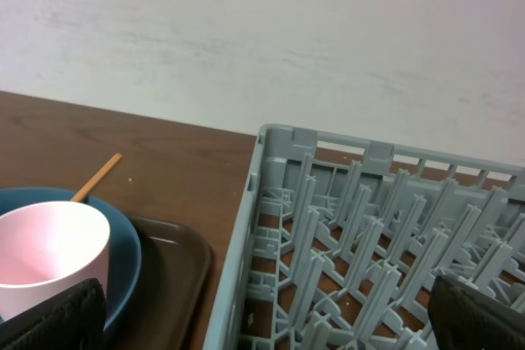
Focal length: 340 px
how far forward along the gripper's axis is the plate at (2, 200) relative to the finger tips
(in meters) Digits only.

0.185

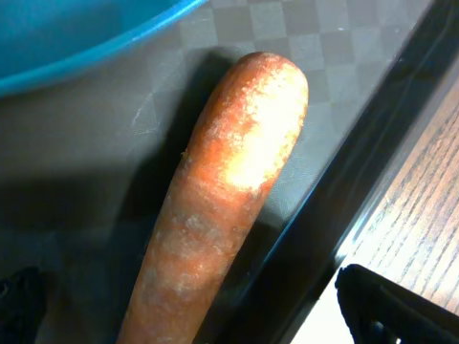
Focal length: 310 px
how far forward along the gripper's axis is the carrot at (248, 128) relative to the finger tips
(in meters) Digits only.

0.005

